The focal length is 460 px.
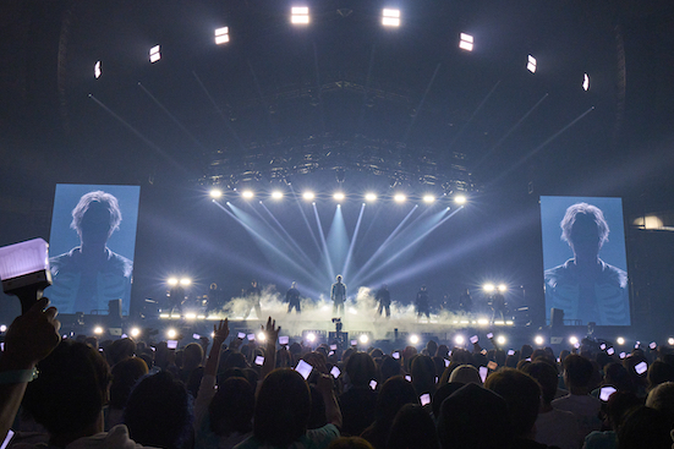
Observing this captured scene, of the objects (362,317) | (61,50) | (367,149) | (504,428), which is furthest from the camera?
(362,317)

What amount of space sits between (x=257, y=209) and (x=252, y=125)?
717 centimetres

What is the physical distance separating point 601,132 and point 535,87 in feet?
15.2

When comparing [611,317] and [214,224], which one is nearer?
[611,317]

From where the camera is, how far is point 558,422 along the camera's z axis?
2919 millimetres

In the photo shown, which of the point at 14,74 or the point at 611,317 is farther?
the point at 611,317

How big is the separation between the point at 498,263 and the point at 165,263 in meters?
16.1

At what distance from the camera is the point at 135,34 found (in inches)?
465

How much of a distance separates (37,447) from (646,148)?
2088 cm

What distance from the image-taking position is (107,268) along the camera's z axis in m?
17.8

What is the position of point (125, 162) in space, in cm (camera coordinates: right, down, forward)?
(-911, -269, 2001)

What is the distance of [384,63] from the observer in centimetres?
1316

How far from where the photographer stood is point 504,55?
12359 mm

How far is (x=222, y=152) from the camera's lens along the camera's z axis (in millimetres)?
18123

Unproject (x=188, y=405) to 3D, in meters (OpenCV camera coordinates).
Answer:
(-0.78, 0.96, 2.43)

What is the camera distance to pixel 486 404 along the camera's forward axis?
167 cm

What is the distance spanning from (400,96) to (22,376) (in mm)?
14409

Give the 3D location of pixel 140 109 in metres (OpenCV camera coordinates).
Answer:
(-6.56, -3.83, 15.48)

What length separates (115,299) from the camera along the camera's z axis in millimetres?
17205

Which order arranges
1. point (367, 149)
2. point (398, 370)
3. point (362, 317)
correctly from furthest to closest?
point (362, 317), point (367, 149), point (398, 370)

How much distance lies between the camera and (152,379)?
2382 millimetres

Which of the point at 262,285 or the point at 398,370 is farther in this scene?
the point at 262,285

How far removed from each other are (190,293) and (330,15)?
1464 centimetres
